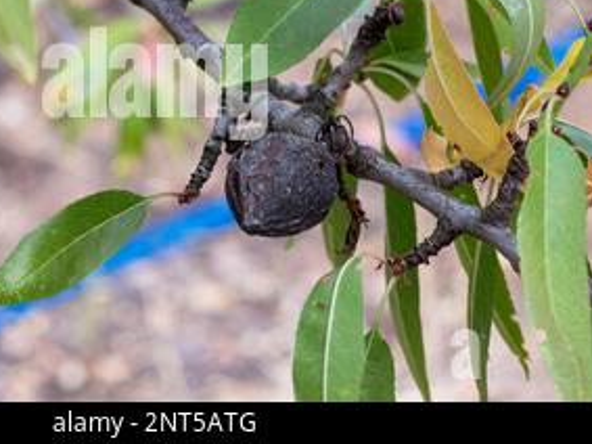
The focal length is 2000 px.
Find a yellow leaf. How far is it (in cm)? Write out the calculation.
Location: (461, 103)
Edges: (427, 3), (494, 176)
Size in pixels = √((494 − 427)² + (176 − 3)²) = 186 px
Real size ≈ 4.8 cm
Depth = focal length × real size / size in pixels = 2000 × 4.8 / 186 = 51.6 cm
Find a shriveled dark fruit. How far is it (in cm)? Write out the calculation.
Location: (281, 185)
Edges: (229, 202), (335, 166)
Size in pixels = √((335 − 229)² + (202 − 166)²) = 112 px
Real size ≈ 3.0 cm
Depth = focal length × real size / size in pixels = 2000 × 3.0 / 112 = 53.6 cm
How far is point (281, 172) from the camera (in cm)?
52.1
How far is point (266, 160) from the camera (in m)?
0.525
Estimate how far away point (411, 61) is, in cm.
58.3
